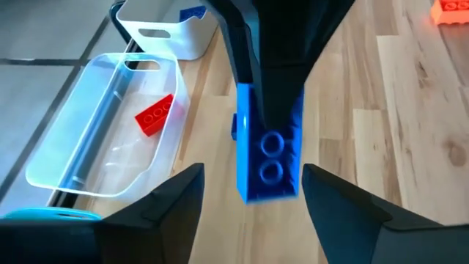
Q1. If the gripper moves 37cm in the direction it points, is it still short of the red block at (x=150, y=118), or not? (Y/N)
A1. N

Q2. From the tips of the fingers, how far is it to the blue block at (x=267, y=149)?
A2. It's 0.5in.

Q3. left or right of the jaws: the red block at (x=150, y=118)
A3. I'd say left.

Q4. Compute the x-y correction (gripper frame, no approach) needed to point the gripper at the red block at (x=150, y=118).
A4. Go 5.3in to the left and 1.6in down.

